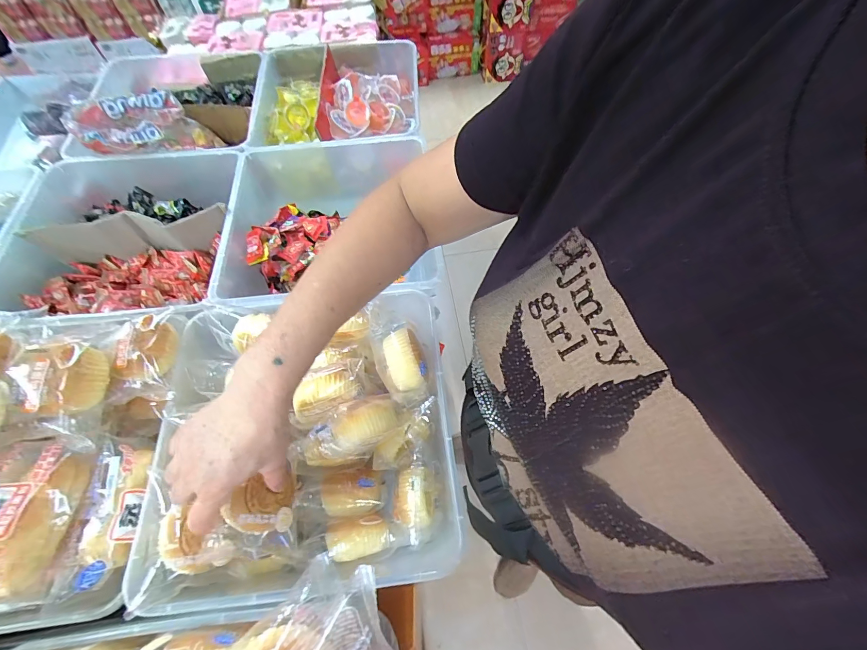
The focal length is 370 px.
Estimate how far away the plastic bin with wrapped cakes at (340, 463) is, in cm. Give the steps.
Endpoints: (139, 518), (463, 518)
Actual size ≈ 36.3 cm
Size in pixels = 463 − 139 = 324 px
Depth = focal length × actual size ÷ size in pixels = 370 × 36.3 ÷ 324 = 41.5 cm
